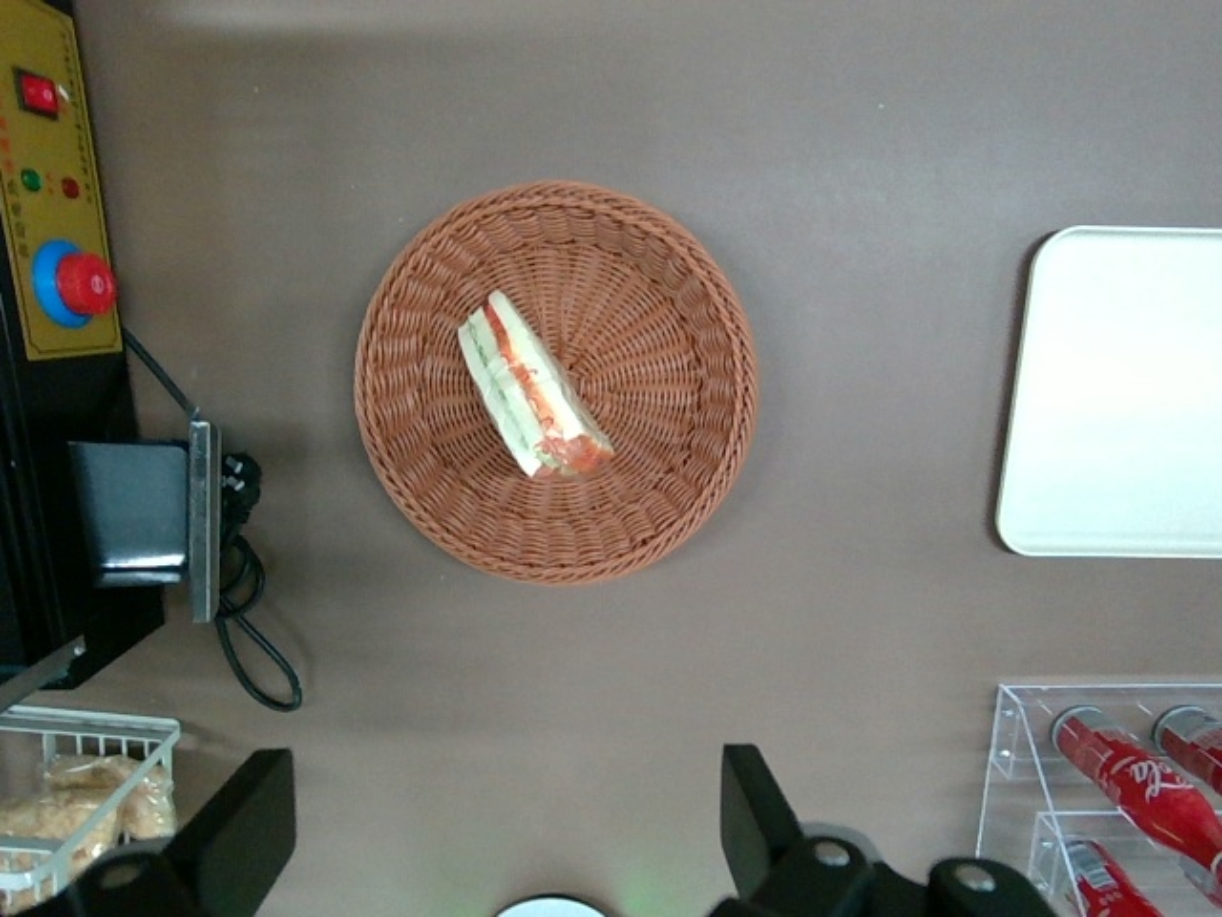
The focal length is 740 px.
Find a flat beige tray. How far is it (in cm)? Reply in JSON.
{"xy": [1129, 392], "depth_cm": 59.7}
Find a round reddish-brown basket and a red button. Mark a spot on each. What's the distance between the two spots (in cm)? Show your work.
Round reddish-brown basket: at (421, 480), depth ≈ 57.1 cm
Red button: at (88, 285), depth ≈ 50.4 cm
Offset across the image ≈ 25.0 cm
Depth offset = 57.1 - 50.4 = 6.7 cm
Distance = √(offset across the image² + depth offset²) = √(25.0² + 6.7²) = 25.9 cm
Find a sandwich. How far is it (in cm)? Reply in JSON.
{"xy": [531, 388], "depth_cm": 49.4}
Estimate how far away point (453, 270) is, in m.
0.548
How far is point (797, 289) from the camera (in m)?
0.580
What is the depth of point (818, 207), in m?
0.567
